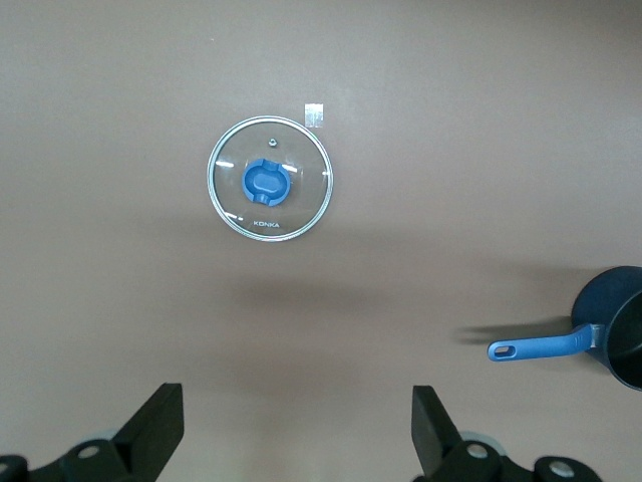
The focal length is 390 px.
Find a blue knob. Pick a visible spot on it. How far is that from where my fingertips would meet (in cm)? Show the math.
Where the fingertips would meet: at (299, 392), depth ≈ 16.4 cm
Blue knob: at (266, 178), depth ≈ 48.4 cm
Forward = object depth − fingertip depth = 48.4 − 16.4 = 32.0 cm
Right of the fingertips ≈ -6.2 cm
Down from the fingertips ≈ -14.6 cm
Straight-line distance = √(forward² + right² + down²) = √(32.0² + (-6.2)² + (-14.6)²) = 35.7 cm
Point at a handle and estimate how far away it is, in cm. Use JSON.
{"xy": [527, 348], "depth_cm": 50.4}
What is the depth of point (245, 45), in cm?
50.3
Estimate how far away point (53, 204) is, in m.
0.540
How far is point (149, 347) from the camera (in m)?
0.593
